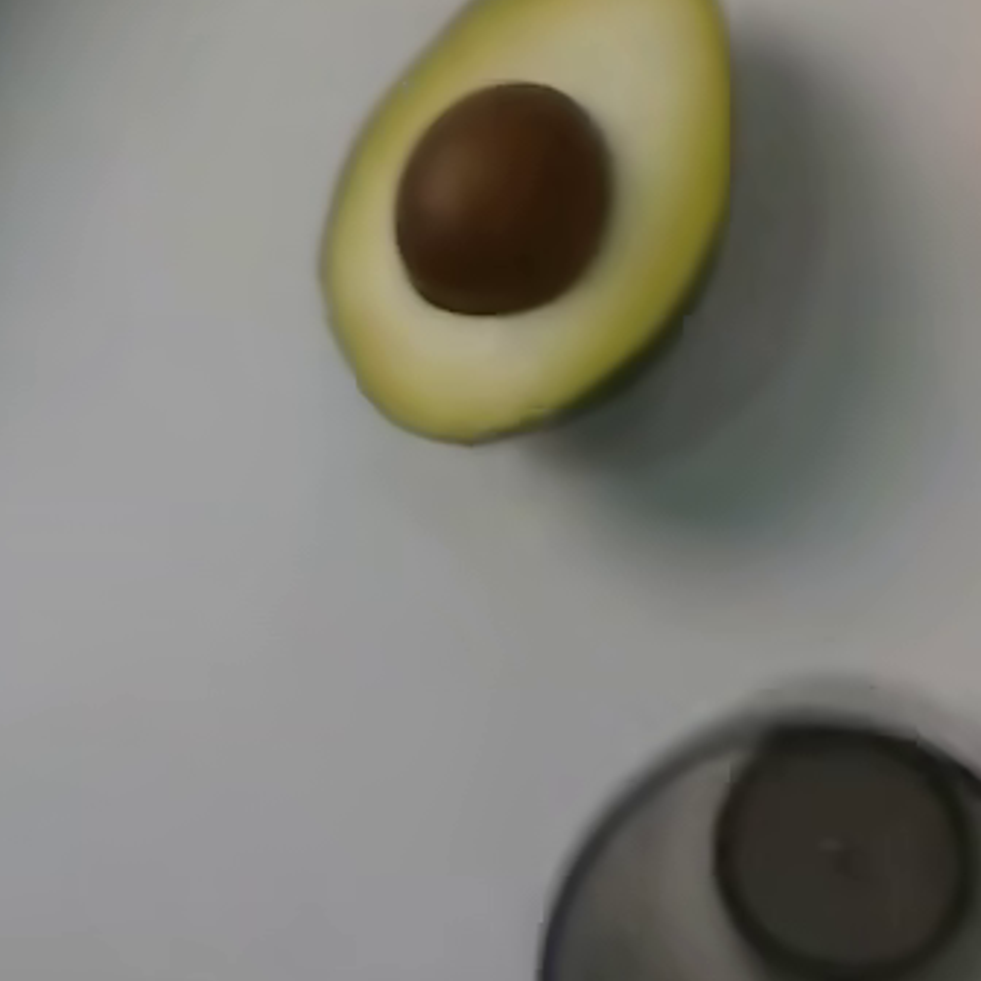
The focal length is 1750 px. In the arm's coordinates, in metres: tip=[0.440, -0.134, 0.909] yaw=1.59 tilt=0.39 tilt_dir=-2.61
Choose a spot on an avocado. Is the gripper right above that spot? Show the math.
Avocado: pixel (526, 214)
Going straight down, the gripper lands at: (778, 587)
Offset right in the picture ≈ -0.036 m
Offset up in the picture ≈ 0.062 m
Picture right, in the arm's axes = (cos(yaw), sin(yaw)) = (cos(1.59), sin(1.59)) = (-0.019, 1.000)
Picture up, in the arm's axes = (-sin(yaw), cos(yaw)) = (-1.000, -0.019)
Move = offset right × picture right + offset up × picture up = -0.036 × (-0.019, 1.000) + 0.062 × (-1.000, -0.019) = (-0.061, -0.037) m
Target = tip + move = (0.440, -0.134) + (-0.061, -0.037) = (0.379, -0.171) m
Length of the move = √((-0.061)² + (-0.037)²) = 0.071 m
Lined up (within 0.02 m)? 0.071 ≥ 0.02, so no
